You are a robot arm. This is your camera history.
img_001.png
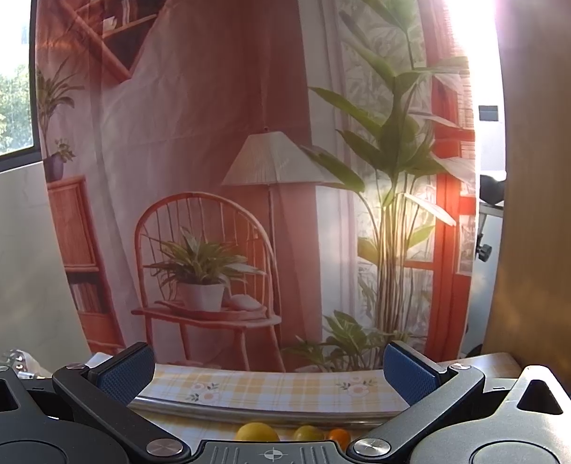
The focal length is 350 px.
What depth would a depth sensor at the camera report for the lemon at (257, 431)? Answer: I'd estimate 17.4 inches.
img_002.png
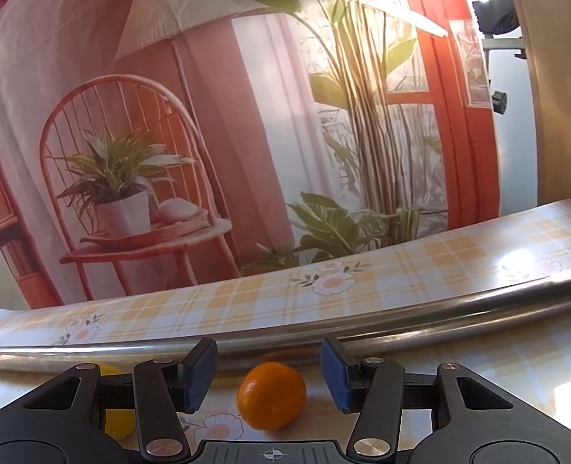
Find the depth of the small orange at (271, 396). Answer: I'd say 6.6 inches.
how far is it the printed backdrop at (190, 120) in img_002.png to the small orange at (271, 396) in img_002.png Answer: I get 21.1 inches.
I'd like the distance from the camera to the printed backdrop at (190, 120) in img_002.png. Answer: Approximately 23.3 inches.
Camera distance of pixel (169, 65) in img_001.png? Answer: Roughly 31.6 inches from the viewpoint.
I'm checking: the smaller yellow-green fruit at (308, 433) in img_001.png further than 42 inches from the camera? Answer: No.
